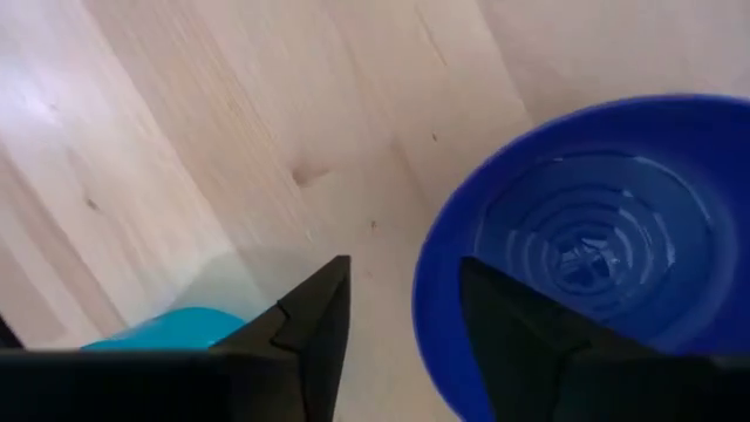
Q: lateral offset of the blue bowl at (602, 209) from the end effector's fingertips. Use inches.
2.8 to the right
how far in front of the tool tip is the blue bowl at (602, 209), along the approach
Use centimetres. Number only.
3.1
